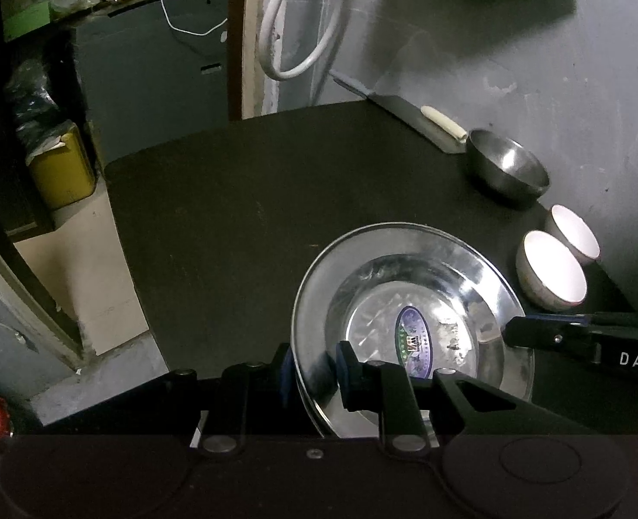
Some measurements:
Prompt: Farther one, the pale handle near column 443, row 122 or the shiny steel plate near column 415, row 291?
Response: The pale handle.

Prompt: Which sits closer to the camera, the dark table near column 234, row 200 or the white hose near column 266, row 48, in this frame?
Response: The dark table.

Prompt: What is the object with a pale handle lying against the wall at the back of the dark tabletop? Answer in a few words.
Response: A cleaver-like knife

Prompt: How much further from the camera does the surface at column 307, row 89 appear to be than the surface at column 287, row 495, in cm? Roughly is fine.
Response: 65 cm.

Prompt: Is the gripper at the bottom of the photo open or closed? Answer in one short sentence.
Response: The gripper is open.

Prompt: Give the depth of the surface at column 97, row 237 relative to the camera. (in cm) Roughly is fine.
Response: 114 cm.

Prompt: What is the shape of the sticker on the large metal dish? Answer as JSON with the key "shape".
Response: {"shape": "oval"}

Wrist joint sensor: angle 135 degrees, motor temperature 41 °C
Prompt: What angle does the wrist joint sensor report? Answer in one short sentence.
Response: The wrist joint angle is 135 degrees.

